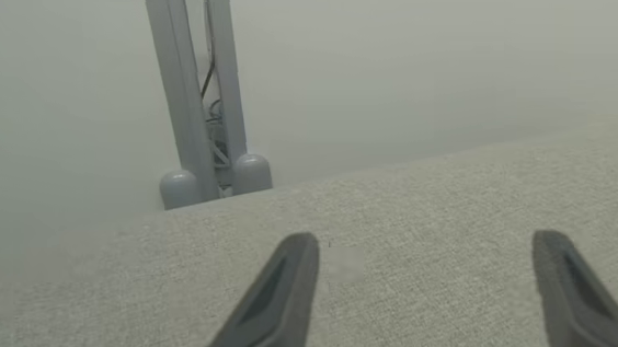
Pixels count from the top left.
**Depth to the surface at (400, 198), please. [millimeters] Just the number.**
333

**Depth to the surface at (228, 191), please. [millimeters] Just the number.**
664

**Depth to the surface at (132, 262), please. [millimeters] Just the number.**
298

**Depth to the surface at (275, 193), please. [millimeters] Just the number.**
364

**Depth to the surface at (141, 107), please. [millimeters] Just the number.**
586

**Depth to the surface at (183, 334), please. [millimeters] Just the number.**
242

